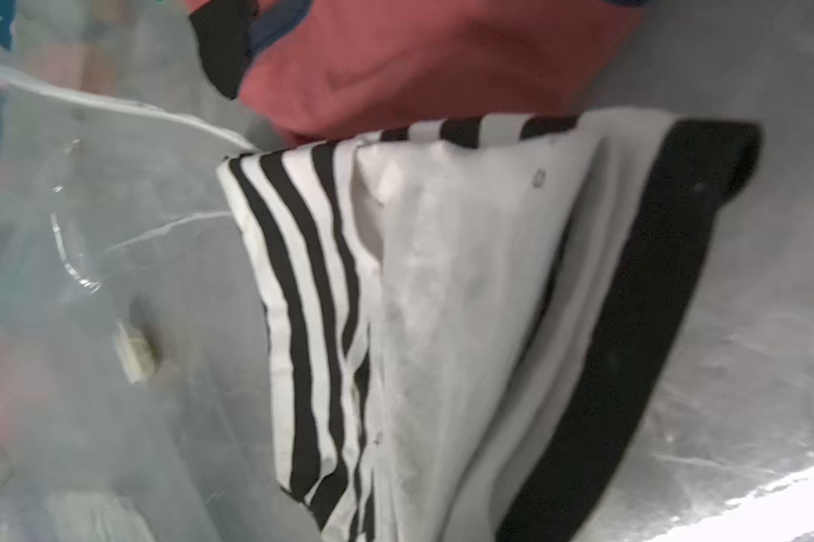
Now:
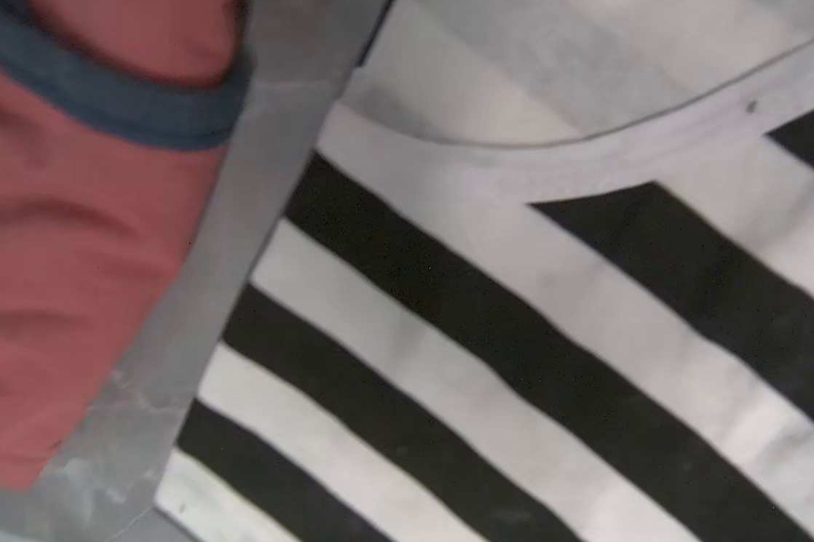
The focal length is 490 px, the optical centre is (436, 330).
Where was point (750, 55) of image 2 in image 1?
out of view
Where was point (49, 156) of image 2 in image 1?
out of view
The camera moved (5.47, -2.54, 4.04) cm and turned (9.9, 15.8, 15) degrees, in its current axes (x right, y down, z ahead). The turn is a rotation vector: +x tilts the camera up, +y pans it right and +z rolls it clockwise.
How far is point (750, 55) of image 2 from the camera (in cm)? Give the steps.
In image 1: out of view, so can't triangulate
Estimated depth ≈ 10.8 cm
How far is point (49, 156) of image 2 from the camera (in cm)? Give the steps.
In image 1: out of view, so can't triangulate
Estimated depth ≈ 13.0 cm
